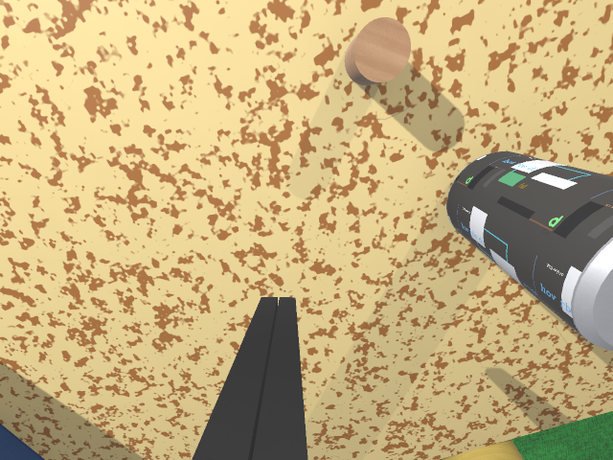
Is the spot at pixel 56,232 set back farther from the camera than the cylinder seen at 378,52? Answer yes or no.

yes

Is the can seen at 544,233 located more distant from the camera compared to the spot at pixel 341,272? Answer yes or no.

no

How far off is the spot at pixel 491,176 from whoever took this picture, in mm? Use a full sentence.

From the lens, the spot at pixel 491,176 is about 185 millimetres away.

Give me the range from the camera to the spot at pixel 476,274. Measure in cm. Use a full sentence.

The camera is separated from the spot at pixel 476,274 by 25.2 centimetres.

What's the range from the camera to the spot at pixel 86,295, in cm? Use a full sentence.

Looking through the camera, the spot at pixel 86,295 is about 25.4 centimetres away.

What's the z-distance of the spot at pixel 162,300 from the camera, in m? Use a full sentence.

The spot at pixel 162,300 appears at a camera distance of 0.257 metres.

